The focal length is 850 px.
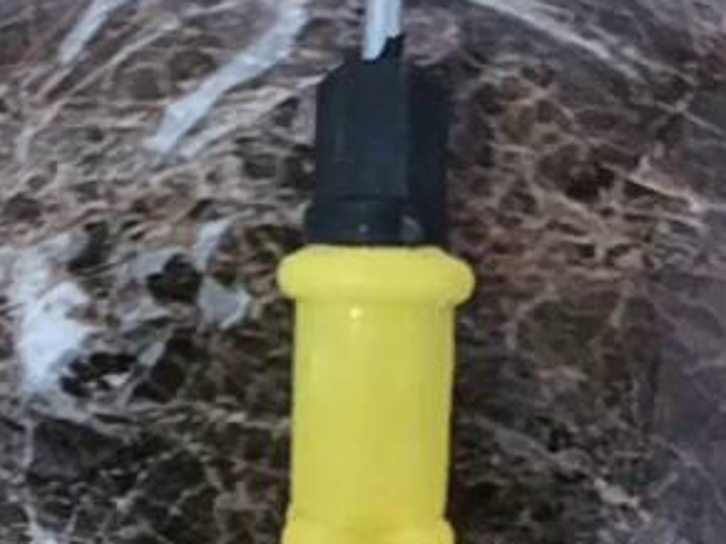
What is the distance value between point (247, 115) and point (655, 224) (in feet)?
0.158

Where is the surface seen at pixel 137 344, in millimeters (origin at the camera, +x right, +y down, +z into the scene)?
(-25, 8, 91)

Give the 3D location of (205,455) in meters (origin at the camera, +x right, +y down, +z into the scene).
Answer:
(-0.017, 0.020, 0.091)

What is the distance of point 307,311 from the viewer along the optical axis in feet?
0.257

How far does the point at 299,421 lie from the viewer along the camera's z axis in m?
0.079

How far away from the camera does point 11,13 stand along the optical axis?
0.092 metres

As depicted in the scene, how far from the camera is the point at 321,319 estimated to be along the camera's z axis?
77 millimetres

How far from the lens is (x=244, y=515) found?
91mm

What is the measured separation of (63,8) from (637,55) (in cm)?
6.8

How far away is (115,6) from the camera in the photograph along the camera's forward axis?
9.3 cm

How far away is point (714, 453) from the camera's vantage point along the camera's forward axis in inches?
3.74

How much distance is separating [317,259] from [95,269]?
29mm

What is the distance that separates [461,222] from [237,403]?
32 millimetres

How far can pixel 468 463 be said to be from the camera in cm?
9.3

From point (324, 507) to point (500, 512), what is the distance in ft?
0.087

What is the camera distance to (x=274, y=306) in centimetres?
9.2

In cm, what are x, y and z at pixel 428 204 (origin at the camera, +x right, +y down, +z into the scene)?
(0.6, -0.6, 8.0)

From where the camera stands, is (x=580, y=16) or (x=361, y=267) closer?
(x=361, y=267)

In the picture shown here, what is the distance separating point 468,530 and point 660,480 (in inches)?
0.94
